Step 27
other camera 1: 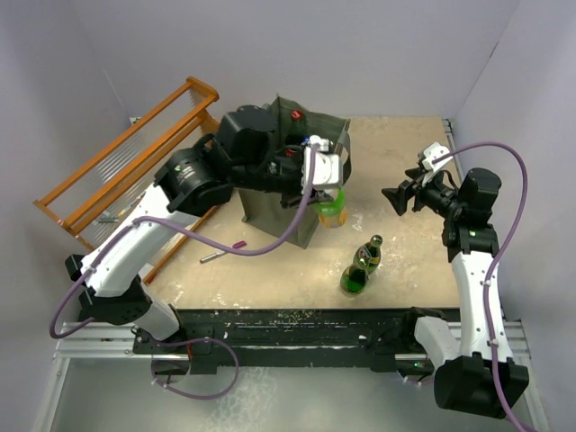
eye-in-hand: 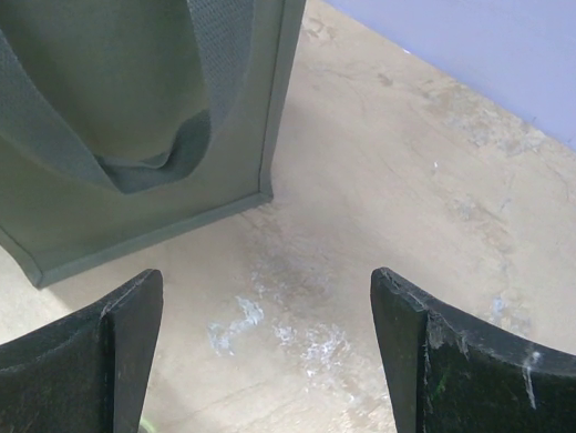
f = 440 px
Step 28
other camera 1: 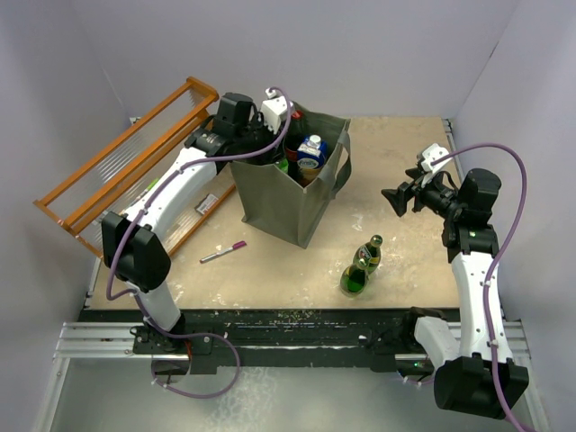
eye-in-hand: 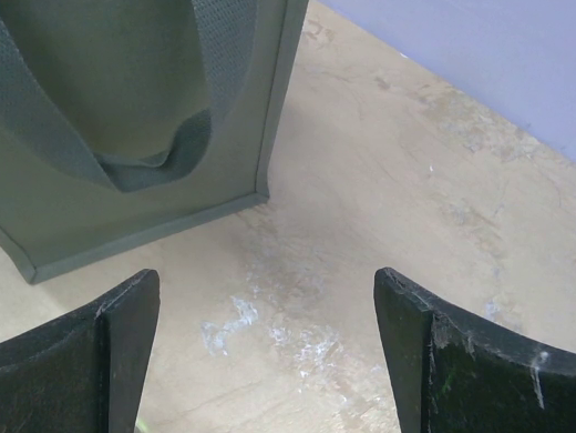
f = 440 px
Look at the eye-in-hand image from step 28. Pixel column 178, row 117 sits 29 centimeters from the camera.
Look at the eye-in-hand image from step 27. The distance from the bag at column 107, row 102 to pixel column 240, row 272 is 22 centimeters.
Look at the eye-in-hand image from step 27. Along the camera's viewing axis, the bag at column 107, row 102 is 25 centimeters out.
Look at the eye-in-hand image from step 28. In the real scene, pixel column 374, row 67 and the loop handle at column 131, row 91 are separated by 42 centimeters, point to point.
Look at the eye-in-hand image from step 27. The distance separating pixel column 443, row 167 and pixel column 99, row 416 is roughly 50 centimeters.
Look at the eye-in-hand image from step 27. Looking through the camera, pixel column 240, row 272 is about 43 centimeters away.
